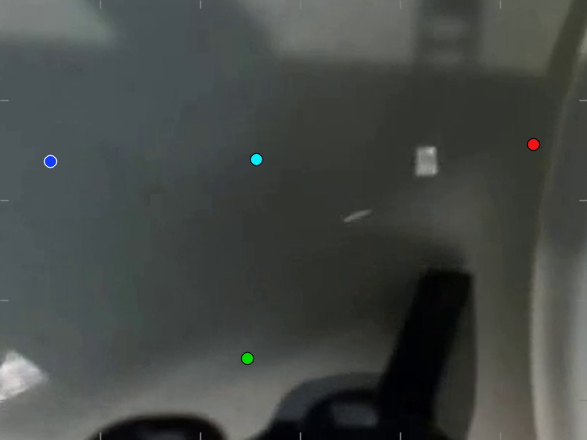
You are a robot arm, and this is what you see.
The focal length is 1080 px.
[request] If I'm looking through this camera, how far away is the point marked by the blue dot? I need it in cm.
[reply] 13.8 centimeters
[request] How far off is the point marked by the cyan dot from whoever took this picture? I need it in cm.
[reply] 14.5 centimeters
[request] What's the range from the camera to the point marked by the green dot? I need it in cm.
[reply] 15.4 centimeters
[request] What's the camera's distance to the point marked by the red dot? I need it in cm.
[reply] 15.4 centimeters
